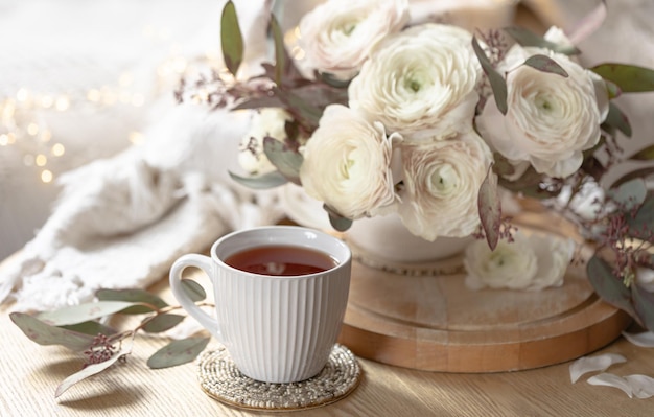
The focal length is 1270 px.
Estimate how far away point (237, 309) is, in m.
0.801
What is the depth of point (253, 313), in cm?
79.6
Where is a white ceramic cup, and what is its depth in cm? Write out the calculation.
Pixel: (273, 303)
Edge pixels: (172, 265), (340, 330)
Apparent size = √((340 - 172)² + (330 - 265)²) = 180 px
True size ≈ 11.4 cm
Distance from the camera = focal length × true size / apparent size = 1270 × 11.4 / 180 = 80.4 cm
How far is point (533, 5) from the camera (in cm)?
117.3
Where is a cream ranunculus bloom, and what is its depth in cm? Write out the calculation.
Pixel: (545, 114)
Edge pixels: (492, 146), (601, 79)
Apparent size = √((601 - 492)² + (146 - 79)²) = 128 px
True size ≈ 8.6 cm
Distance from the camera = focal length × true size / apparent size = 1270 × 8.6 / 128 = 85.3 cm
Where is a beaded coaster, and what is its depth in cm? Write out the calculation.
Pixel: (277, 394)
Edge pixels: (200, 384), (358, 381)
Apparent size = √((358 - 200)² + (384 - 381)²) = 158 px
True size ≈ 10.3 cm
Distance from the camera = focal length × true size / apparent size = 1270 × 10.3 / 158 = 82.8 cm
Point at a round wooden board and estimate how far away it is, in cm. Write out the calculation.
Pixel: (473, 316)
Edge pixels: (346, 318), (628, 316)
Apparent size = √((628 - 346)² + (318 - 316)²) = 282 px
True size ≈ 19.6 cm
Distance from the camera = focal length × true size / apparent size = 1270 × 19.6 / 282 = 88.3 cm
